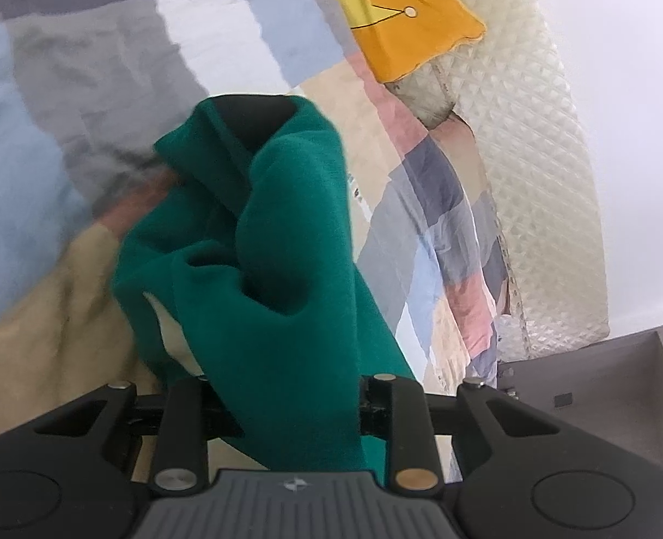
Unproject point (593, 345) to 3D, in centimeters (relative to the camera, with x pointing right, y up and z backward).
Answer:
(111.7, -32.0, -146.6)

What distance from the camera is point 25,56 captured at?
0.638ft

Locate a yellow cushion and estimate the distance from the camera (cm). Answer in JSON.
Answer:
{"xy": [401, 13], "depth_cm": 86.3}

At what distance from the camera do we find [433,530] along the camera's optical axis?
0.05 m

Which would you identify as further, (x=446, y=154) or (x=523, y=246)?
(x=523, y=246)

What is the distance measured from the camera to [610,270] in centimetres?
132.7

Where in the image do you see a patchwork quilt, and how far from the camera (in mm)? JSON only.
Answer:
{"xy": [25, 84], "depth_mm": 198}

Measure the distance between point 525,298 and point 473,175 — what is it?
0.57m

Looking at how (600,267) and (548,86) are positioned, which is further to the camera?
(600,267)

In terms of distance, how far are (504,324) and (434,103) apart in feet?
2.84

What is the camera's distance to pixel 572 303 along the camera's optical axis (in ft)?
4.51

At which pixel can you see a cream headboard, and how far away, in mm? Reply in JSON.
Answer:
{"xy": [533, 139], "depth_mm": 1111}

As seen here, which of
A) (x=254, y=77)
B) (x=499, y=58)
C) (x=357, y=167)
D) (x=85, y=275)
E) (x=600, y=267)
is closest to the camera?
(x=85, y=275)

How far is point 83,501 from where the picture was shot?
4.8 cm

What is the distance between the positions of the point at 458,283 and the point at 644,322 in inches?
45.33

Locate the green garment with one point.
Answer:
(264,247)

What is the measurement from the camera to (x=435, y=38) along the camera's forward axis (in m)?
0.91

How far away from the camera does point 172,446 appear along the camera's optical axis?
0.230 ft

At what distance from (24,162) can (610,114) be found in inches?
57.29

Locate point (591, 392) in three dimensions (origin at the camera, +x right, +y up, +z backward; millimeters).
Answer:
(1247, -578, -1604)

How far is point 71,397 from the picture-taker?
199 mm
